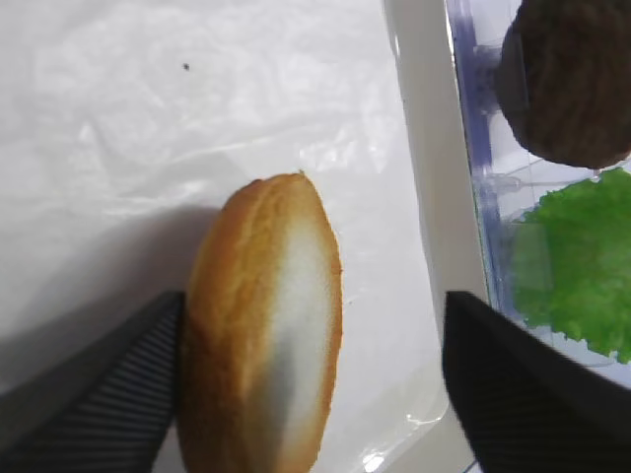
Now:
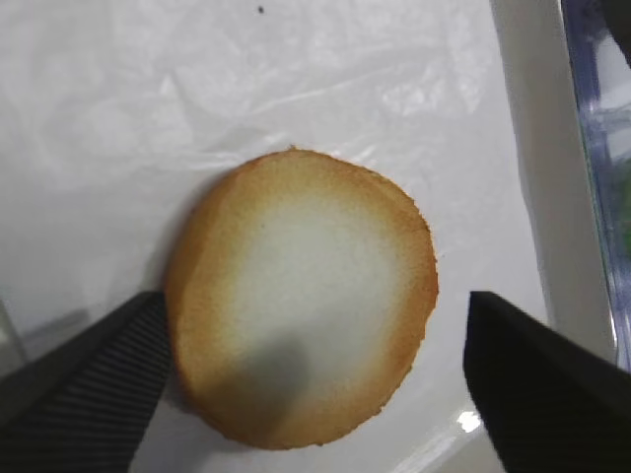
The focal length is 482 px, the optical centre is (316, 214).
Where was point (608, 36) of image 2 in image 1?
[499, 111]
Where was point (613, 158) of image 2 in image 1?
[502, 217]
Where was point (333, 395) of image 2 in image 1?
hidden
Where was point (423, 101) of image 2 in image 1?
[336, 160]
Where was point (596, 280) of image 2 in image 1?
hidden
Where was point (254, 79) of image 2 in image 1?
[176, 130]
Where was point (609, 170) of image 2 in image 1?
[499, 228]
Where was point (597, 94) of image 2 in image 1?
[490, 160]
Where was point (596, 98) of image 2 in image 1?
[489, 163]
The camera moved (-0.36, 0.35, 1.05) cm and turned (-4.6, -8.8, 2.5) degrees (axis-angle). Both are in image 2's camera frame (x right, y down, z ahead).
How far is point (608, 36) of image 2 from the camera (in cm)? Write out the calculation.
In image 1: (499, 111)
Lens distortion: small
Without the rotation = (499, 111) rotated by (4.6, 8.8, -2.5) degrees = (589, 50)
Parallax in x = 589 − 608 = -19 px
Pixels from centre = 589 − 316 = 273 px
Depth = (focal length × move right − pixels from centre × move ahead) / parallax = (482 × (-0.36) − 273 × 1.05) / (-19) = (-173.52 − 286.65) / (-19) = -460.17 / (-19) = 24.2 cm
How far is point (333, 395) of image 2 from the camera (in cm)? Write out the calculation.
In image 1: hidden, so can't triangulate
Depth by eye ≈ 16.0 cm
